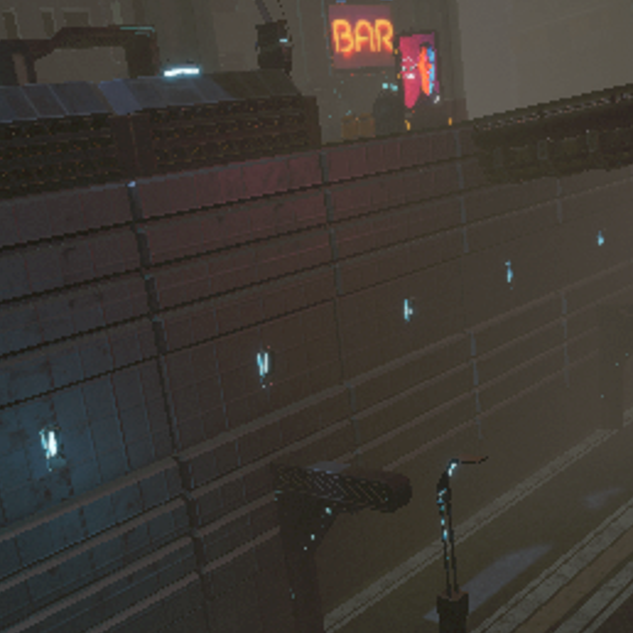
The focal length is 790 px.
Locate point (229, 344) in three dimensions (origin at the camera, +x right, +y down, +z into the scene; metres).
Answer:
(-2.12, 0.71, 18.44)

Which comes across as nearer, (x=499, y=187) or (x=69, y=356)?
(x=69, y=356)

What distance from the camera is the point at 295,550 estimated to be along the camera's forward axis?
19.4 m

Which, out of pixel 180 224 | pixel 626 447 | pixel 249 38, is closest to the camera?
pixel 180 224

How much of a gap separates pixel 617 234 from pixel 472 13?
36388 millimetres

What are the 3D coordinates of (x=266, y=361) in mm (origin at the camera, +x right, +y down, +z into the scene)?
(-1317, 1160, 19198)

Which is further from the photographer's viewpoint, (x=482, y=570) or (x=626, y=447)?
(x=626, y=447)

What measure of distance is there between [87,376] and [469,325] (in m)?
14.4

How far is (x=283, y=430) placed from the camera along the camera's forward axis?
19531mm

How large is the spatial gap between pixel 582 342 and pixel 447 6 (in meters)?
13.4

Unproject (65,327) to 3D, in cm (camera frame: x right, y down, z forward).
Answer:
(-493, 21, 1481)

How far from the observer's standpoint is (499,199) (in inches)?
1063

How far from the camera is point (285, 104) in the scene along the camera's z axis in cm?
2051

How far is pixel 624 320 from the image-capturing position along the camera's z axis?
32.0 m

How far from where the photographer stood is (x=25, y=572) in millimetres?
14064

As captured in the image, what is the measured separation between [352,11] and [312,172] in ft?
66.1

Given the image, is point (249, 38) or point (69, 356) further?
point (249, 38)

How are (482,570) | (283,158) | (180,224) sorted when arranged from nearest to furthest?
1. (180,224)
2. (283,158)
3. (482,570)

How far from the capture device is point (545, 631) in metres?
19.4

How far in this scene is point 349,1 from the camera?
37.6m

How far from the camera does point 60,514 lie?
14.6 meters

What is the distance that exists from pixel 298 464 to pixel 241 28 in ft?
80.7

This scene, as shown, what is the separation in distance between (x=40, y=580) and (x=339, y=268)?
11.0 metres
